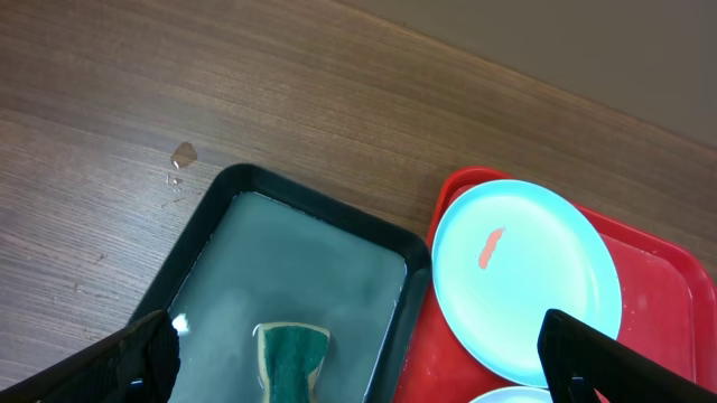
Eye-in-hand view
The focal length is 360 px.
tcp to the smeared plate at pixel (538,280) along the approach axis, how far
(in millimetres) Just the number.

206

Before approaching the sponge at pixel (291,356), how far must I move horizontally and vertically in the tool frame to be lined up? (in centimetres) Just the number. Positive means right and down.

(-4.8, 14.5)

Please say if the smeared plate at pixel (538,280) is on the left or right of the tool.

right

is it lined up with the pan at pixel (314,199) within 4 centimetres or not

nope

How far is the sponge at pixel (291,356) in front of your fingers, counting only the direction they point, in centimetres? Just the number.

11.6

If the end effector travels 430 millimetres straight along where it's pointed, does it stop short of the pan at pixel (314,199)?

nope

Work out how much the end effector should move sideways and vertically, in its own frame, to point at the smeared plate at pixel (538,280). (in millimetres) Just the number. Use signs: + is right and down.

(171, 147)

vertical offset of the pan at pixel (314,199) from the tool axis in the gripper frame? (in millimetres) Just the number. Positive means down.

64

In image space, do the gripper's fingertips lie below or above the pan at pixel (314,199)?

below

